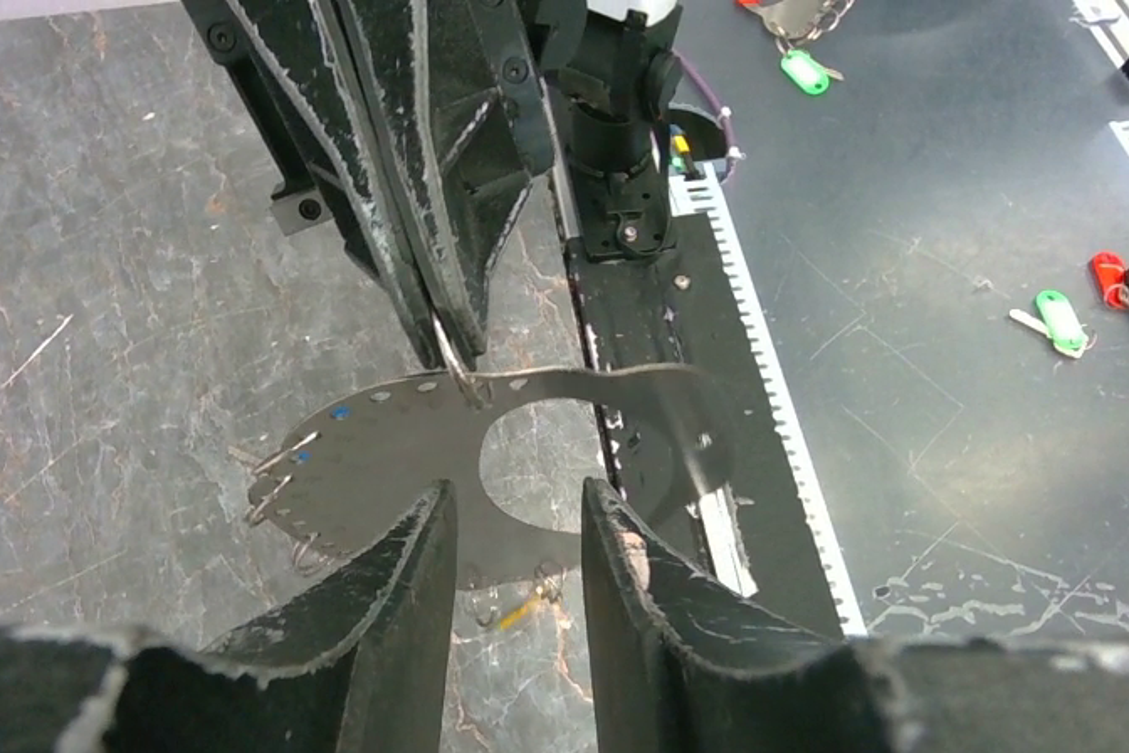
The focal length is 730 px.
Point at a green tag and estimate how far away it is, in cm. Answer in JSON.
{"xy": [1055, 310], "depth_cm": 51.6}
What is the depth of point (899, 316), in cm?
52.0
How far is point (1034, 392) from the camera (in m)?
0.49
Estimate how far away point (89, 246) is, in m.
0.56
